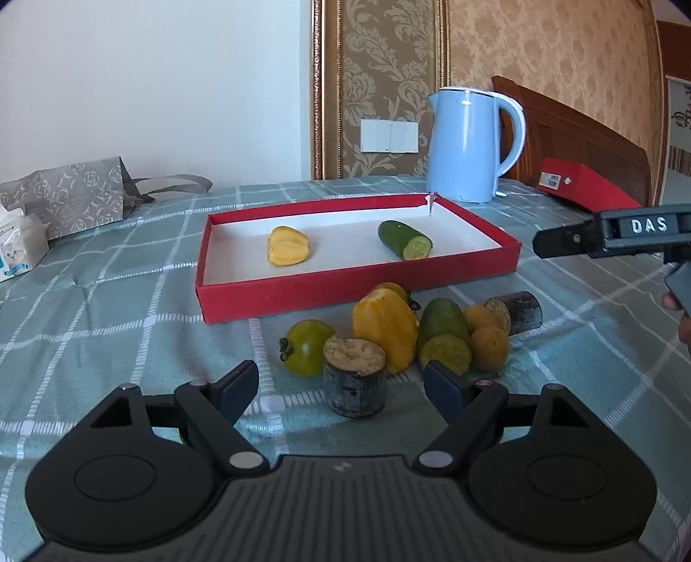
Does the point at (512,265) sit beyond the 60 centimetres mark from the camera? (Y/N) N
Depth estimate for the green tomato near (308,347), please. 17.8 centimetres
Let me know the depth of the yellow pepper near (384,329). 18.5 centimetres
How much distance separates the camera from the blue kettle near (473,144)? 54.6 centimetres
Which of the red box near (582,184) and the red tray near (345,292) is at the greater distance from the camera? The red box
